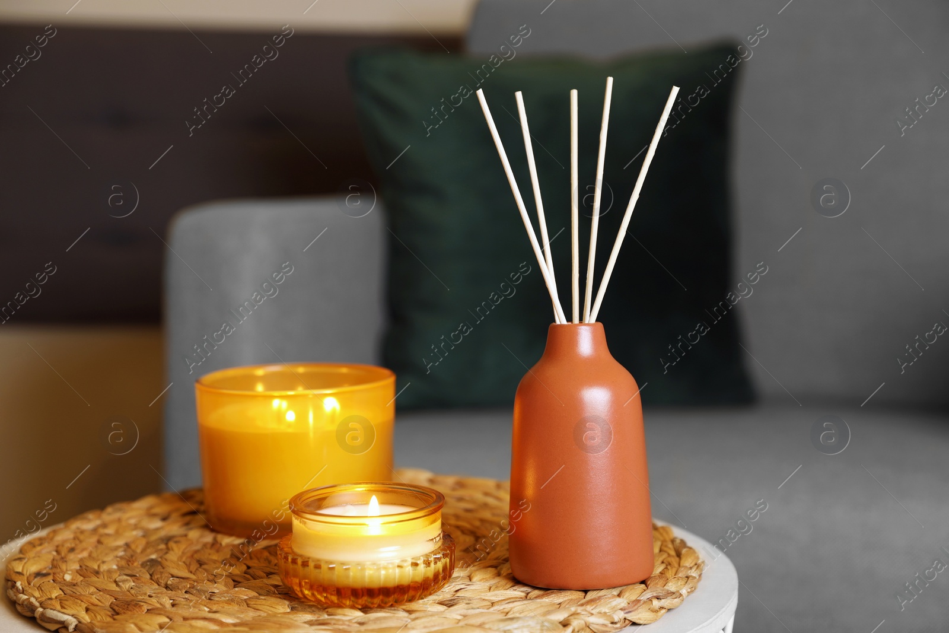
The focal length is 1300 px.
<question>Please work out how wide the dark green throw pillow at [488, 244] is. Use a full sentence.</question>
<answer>The physical width of the dark green throw pillow at [488, 244] comes out to 39cm.</answer>
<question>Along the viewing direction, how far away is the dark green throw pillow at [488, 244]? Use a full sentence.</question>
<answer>The z-distance from the camera to the dark green throw pillow at [488, 244] is 125cm.</answer>
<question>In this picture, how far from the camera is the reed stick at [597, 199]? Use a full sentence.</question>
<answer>From where the picture was taken, the reed stick at [597, 199] is about 73cm away.</answer>
